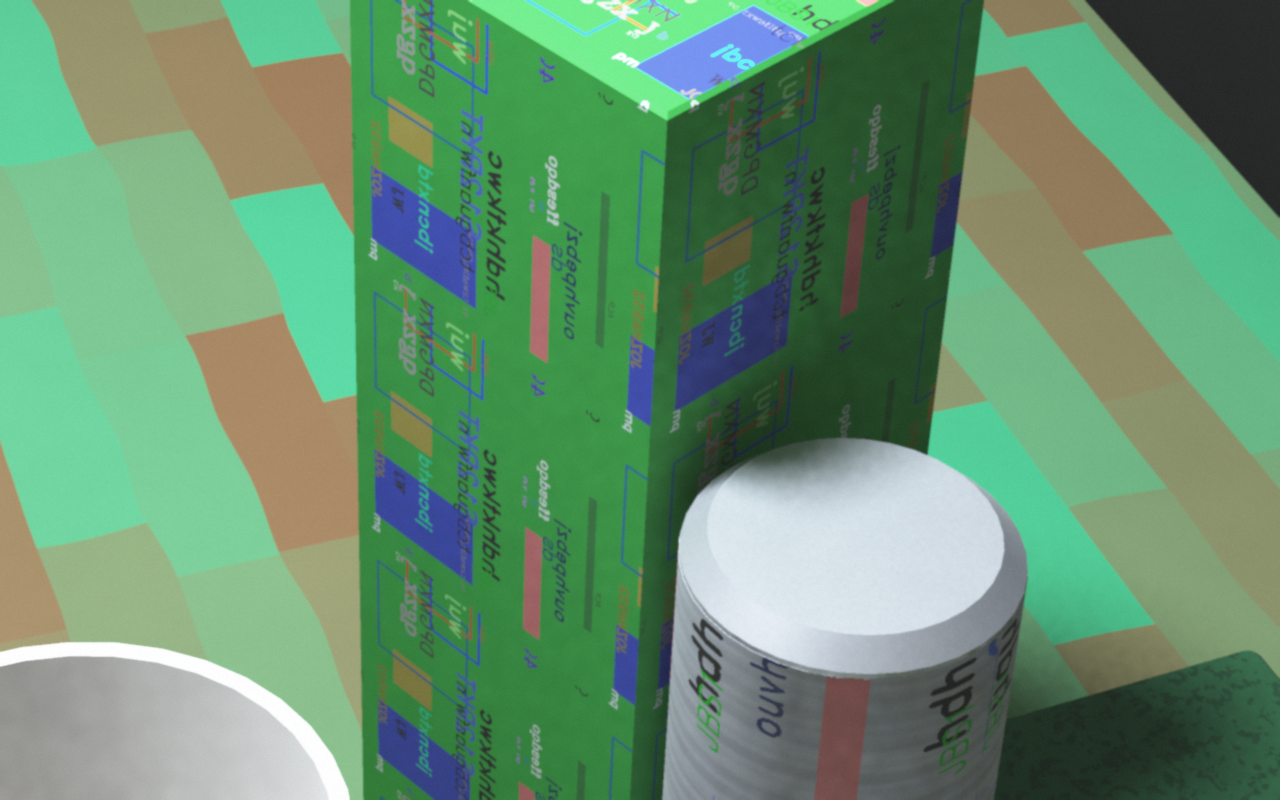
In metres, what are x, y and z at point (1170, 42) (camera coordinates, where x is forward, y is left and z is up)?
(1.210, -0.193, 0.130)

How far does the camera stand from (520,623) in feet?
1.836

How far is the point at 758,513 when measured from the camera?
504 millimetres

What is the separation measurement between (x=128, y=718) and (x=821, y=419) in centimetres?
12.3

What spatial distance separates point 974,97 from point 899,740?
0.369 m

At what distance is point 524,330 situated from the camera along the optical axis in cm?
52.1

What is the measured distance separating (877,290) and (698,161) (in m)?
0.064

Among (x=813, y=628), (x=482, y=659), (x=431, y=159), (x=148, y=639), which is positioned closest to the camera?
(x=813, y=628)

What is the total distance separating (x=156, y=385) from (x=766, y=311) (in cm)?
25.3

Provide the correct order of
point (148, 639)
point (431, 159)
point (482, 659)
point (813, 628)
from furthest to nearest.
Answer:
point (148, 639) → point (482, 659) → point (431, 159) → point (813, 628)

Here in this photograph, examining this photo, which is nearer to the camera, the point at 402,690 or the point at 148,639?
the point at 402,690

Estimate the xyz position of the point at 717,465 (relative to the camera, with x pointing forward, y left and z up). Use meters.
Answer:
(0.527, -0.012, -0.010)

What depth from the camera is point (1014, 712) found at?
0.664m

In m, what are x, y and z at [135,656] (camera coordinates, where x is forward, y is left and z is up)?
(0.535, 0.081, -0.041)

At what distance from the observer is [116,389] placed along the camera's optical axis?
0.732 metres

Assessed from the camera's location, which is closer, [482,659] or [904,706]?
[904,706]

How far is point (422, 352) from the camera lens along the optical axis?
54.5cm

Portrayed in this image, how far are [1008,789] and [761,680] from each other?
0.431ft

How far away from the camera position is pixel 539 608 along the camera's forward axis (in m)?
0.553

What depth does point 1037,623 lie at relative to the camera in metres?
0.685

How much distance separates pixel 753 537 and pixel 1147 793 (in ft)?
0.467

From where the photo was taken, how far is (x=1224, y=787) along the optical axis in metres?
0.610

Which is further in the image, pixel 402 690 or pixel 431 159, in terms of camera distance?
pixel 402 690
